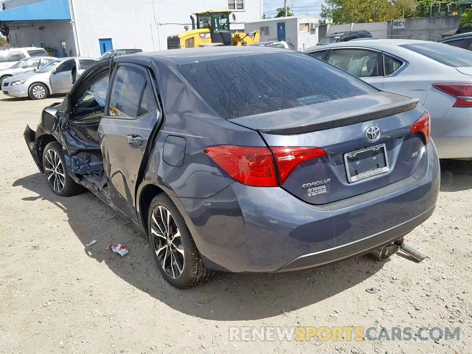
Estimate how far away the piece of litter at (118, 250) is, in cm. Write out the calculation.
Edge pixels: (109, 245), (128, 253)
Actual span ≈ 18.7 cm
Apparent span = √((128 - 109)² + (253 - 245)²) = 21 px
Focal length ≈ 430 px
Distance = focal length · actual span / apparent span = 430 · 18.7 / 21 = 382.9 cm
